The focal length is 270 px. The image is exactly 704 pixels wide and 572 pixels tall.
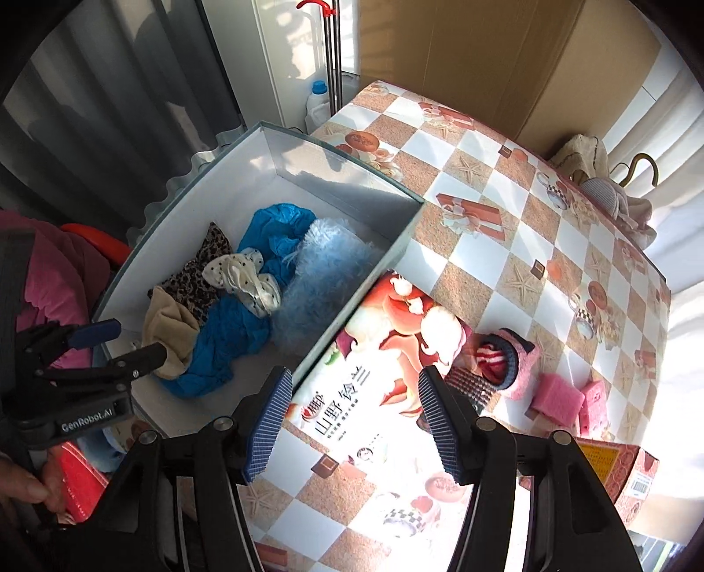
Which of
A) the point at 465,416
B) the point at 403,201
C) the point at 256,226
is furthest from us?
the point at 256,226

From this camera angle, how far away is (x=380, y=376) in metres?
0.203

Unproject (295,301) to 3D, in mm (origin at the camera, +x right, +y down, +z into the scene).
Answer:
(-53, 1, 242)

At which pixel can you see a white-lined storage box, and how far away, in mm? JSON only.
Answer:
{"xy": [339, 178], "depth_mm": 261}

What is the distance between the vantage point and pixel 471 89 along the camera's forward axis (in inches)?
17.64

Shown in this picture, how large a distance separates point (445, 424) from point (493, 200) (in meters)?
0.345

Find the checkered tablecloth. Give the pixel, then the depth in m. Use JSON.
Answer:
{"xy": [484, 198], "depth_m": 0.325}

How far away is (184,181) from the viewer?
946 millimetres

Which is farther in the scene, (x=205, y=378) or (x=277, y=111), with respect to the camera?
(x=277, y=111)

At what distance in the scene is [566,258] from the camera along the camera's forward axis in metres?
0.304

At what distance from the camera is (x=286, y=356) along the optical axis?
271 millimetres

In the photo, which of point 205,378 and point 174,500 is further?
point 205,378

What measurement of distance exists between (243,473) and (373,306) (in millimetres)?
172

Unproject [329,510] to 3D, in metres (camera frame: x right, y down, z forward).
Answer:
(-0.026, 0.224, 0.227)

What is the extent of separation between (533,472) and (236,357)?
277 millimetres

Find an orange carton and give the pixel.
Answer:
[616, 467]

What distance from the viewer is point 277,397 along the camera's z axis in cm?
9.7

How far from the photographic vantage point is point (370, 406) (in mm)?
197

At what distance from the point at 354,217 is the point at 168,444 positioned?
288 mm

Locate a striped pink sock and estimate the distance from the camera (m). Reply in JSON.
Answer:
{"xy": [506, 357], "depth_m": 0.236}

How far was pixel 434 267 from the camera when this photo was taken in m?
0.299

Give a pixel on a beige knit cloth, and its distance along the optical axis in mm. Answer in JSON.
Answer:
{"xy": [169, 328], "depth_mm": 206}
